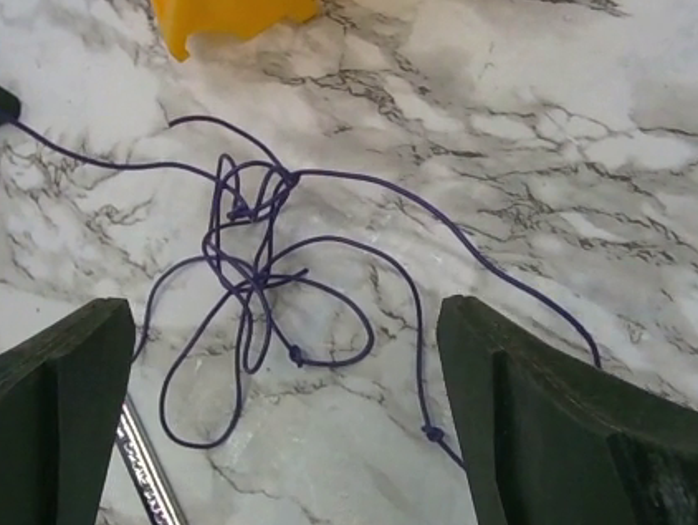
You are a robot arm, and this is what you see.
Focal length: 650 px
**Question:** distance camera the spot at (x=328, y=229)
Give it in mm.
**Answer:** Approximately 259 mm.

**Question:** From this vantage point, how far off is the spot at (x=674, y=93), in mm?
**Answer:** Roughly 232 mm.

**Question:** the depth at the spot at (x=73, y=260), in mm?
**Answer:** That's 291 mm.

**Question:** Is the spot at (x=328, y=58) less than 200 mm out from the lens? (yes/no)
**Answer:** no

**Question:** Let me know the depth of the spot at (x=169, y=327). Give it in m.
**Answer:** I'd estimate 0.270 m.

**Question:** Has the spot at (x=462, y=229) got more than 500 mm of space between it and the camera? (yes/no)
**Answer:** no

